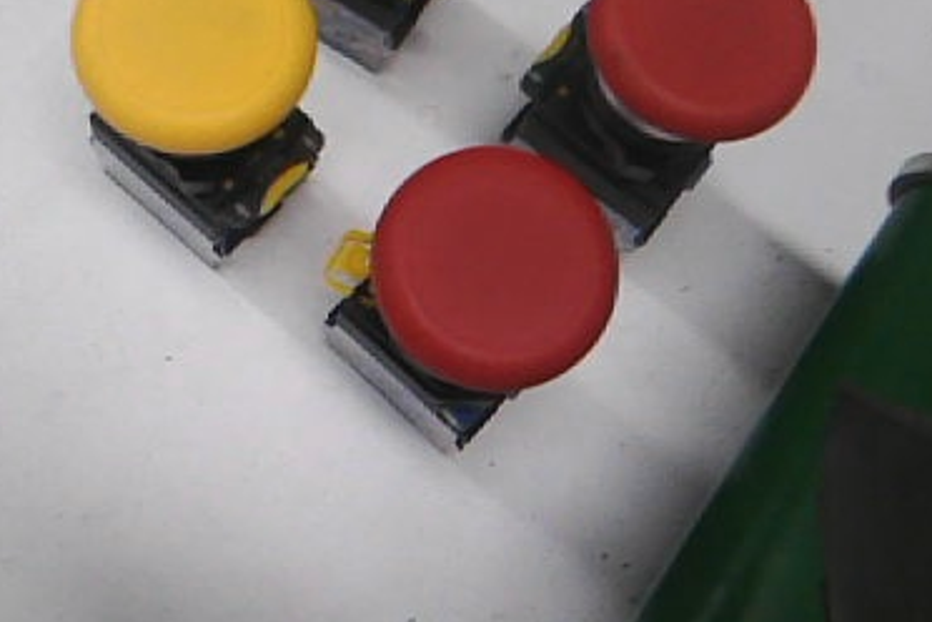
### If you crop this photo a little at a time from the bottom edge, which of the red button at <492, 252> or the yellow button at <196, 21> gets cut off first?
the red button

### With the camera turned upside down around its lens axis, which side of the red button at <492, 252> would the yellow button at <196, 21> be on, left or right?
right

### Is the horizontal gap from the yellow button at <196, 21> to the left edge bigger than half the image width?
no

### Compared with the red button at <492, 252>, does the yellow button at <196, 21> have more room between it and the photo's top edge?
no

